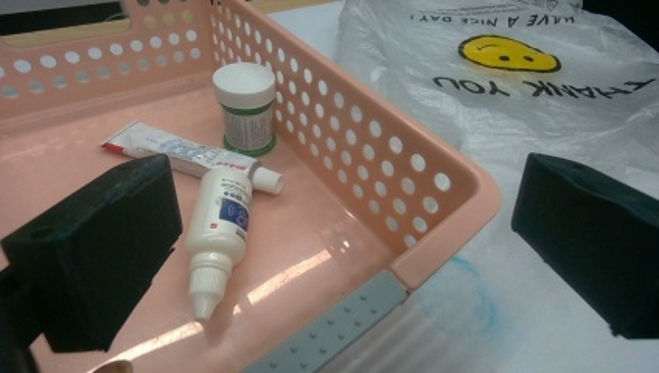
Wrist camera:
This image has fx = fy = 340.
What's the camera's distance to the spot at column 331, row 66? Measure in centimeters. 18.7 centimeters.
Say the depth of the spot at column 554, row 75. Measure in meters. 0.377 meters.
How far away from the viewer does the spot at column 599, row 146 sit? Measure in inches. 11.7 inches.
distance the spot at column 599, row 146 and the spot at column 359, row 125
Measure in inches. 9.9 inches.
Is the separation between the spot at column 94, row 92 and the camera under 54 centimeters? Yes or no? Yes.
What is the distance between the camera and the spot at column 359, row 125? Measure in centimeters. 18.3 centimeters.
